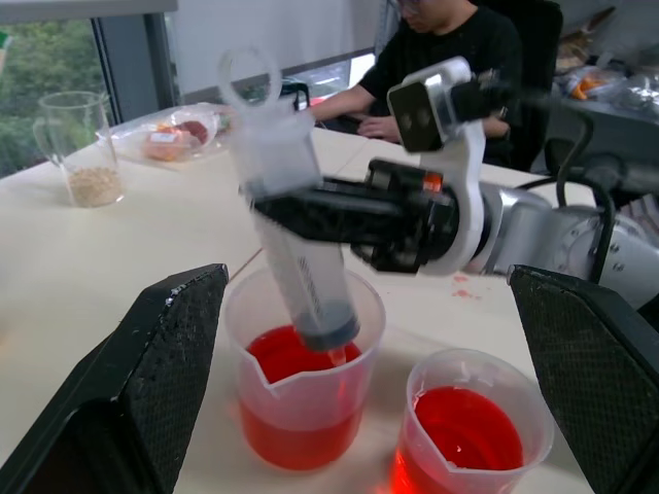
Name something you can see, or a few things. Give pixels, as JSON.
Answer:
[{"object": "red liquid", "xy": [293, 360]}]

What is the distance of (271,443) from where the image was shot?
25.2 centimetres

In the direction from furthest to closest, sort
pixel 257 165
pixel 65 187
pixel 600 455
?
pixel 65 187
pixel 257 165
pixel 600 455

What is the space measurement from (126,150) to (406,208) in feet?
1.79

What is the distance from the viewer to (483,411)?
24.4 centimetres

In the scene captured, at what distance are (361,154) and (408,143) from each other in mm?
481

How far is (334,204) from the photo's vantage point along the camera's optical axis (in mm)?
179

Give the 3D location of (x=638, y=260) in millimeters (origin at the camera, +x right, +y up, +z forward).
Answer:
(179, -7, 233)

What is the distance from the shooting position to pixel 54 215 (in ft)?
1.56

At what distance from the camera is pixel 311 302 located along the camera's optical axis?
0.716ft

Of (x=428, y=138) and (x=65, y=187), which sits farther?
(x=65, y=187)

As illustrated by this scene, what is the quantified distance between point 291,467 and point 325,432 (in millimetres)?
42

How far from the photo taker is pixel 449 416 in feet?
0.82

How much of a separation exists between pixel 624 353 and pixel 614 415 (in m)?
0.01

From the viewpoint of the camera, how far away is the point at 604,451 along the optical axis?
0.213 feet

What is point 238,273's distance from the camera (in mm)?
409

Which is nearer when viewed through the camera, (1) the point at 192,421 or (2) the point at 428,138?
(1) the point at 192,421

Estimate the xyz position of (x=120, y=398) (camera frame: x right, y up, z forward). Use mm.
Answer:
(-29, -21, 56)
